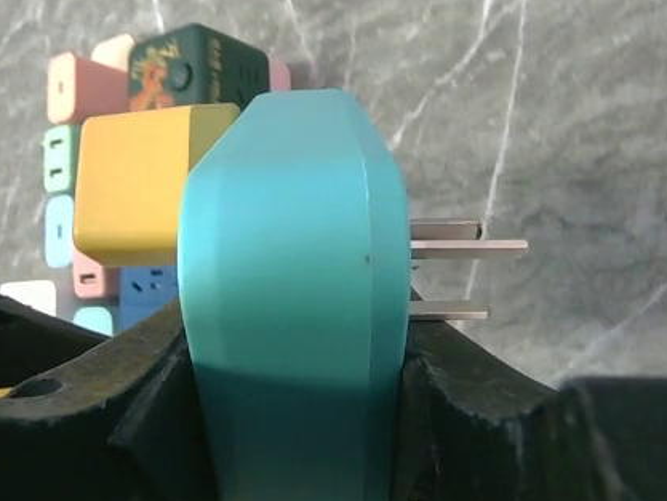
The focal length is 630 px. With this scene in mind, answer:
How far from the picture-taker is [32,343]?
0.198 m

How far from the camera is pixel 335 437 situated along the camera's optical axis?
0.096 m

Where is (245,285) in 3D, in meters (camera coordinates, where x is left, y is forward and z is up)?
(0.012, 0.084, -0.005)

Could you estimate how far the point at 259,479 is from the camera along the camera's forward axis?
102mm

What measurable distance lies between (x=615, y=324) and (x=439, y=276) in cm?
8.5

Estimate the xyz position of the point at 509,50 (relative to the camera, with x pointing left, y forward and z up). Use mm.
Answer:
(-88, 306, 100)

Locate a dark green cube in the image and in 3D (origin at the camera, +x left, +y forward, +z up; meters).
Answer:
(195, 66), at (0.068, 0.302, 0.091)

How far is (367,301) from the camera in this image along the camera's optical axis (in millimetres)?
84

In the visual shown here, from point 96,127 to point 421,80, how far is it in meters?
0.204

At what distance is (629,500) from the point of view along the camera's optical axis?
0.032m

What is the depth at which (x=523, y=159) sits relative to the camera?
0.991 feet

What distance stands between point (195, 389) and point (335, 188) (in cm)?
4.2

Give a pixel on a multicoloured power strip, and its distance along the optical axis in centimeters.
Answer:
(61, 162), 37.2 centimeters

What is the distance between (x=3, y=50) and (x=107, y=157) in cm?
47.5

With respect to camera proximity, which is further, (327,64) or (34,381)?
(327,64)

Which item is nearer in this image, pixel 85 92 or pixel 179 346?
pixel 179 346

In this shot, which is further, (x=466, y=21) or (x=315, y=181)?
(x=466, y=21)

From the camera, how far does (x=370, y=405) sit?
93mm

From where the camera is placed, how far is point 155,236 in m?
0.161
